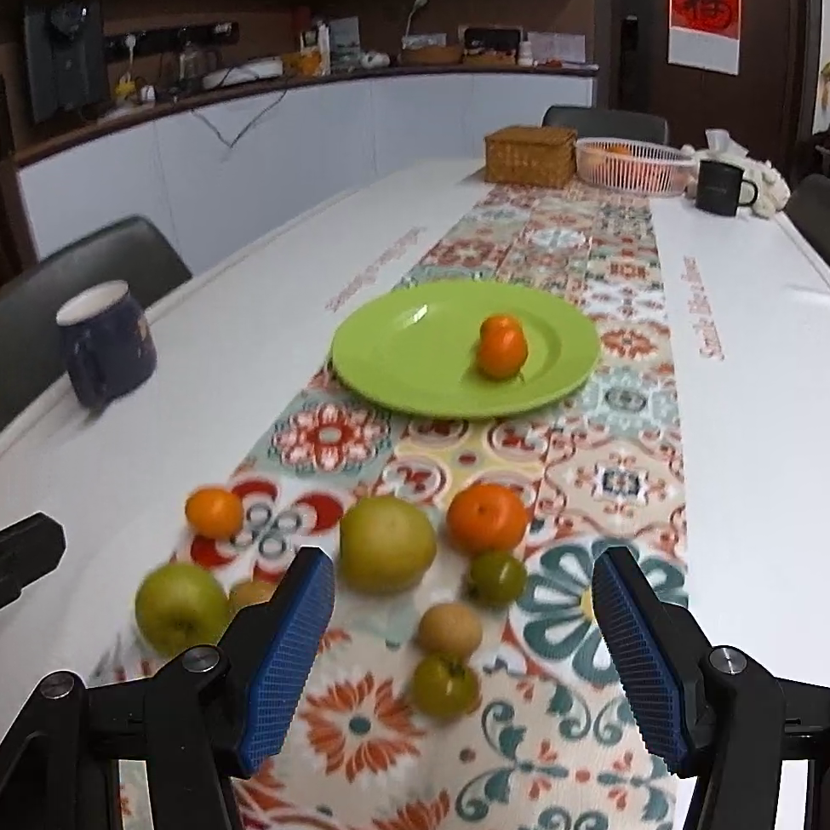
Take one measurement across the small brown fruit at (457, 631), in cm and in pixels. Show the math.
True span ~ 2.9 cm
Edges: (419, 621), (481, 638)
Span in the image = sqrt((481 - 419)**2 + (638 - 621)**2) = 64 px
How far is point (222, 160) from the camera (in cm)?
118.4
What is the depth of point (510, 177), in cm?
93.7
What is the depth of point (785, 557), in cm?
26.2
